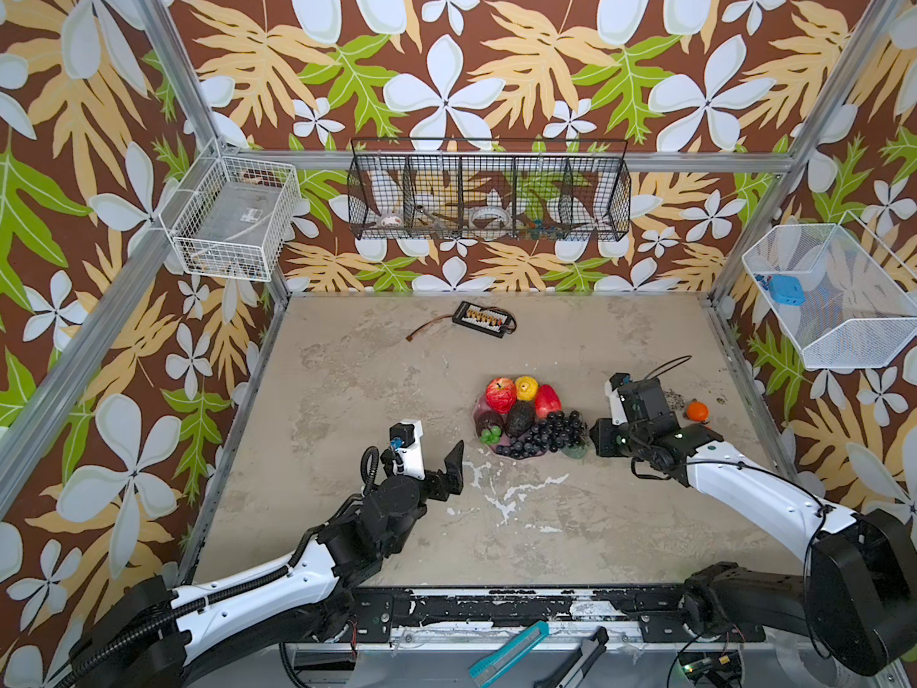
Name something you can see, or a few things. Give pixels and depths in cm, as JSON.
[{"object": "red apple", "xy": [500, 394], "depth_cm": 94.3}, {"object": "pink polka dot plate", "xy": [491, 446], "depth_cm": 92.6}, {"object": "black grape bunch", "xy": [530, 444], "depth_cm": 90.5}, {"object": "black base rail", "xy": [366, 615], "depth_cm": 75.3}, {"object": "black tool front", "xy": [583, 662], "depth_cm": 71.3}, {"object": "white wire basket", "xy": [231, 216], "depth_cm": 86.9}]
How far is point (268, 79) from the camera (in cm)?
83.6
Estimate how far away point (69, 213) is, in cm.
60.0
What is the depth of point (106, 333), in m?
0.631
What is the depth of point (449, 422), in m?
0.989
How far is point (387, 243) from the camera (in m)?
1.141
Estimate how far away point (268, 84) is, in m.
0.843
